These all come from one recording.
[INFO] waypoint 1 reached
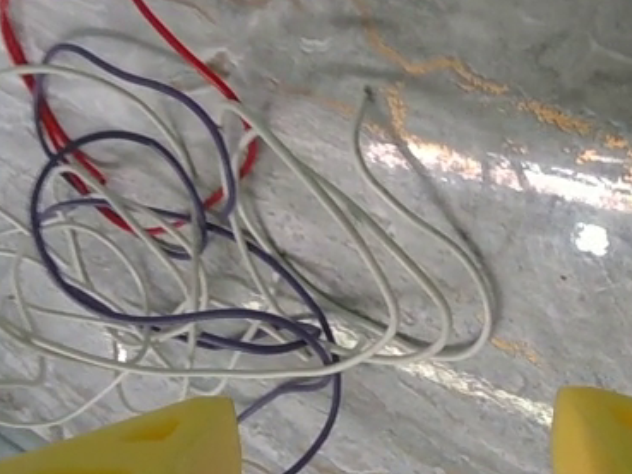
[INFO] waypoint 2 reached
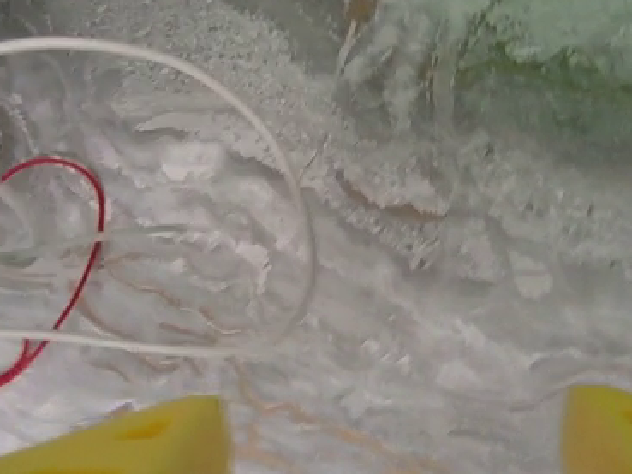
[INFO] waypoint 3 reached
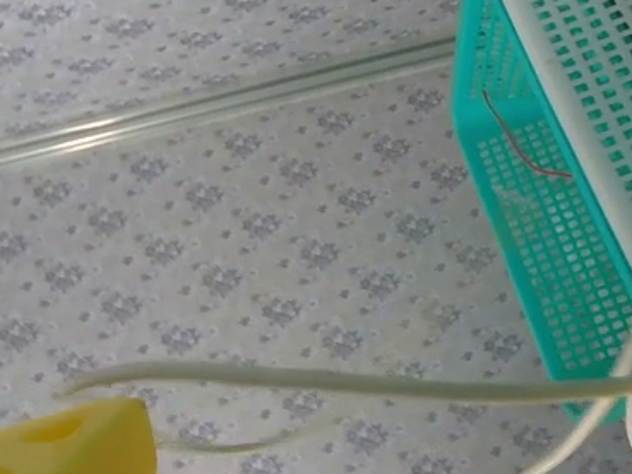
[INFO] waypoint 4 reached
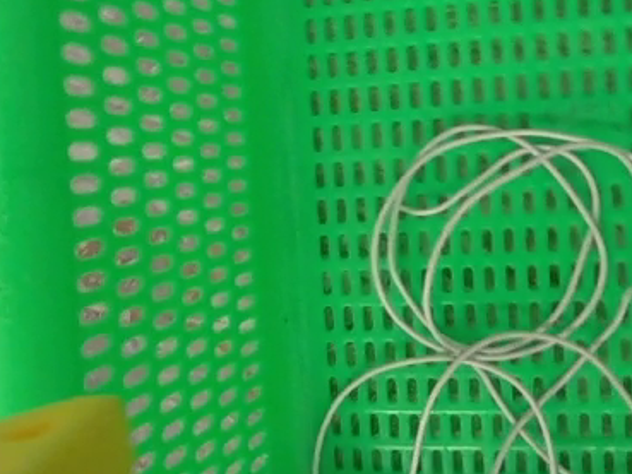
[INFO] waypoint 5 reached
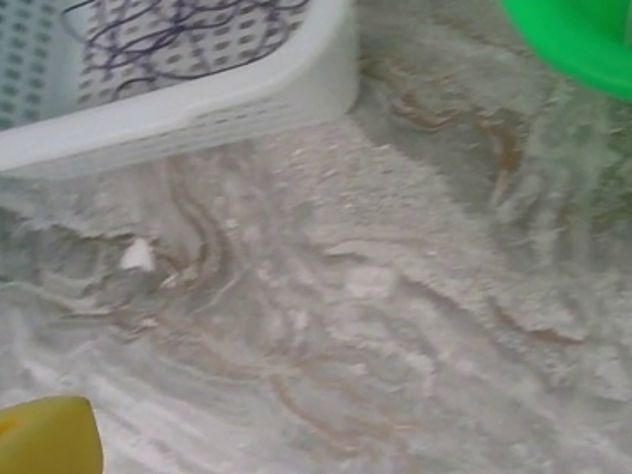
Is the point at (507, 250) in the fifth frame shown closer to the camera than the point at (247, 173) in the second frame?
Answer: Nope
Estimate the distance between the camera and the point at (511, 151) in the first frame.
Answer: 4.5 in
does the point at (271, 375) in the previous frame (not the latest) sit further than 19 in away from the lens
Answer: Nope
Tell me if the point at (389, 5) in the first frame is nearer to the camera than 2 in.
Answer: Nope
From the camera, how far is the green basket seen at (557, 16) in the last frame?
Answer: 7.5 in
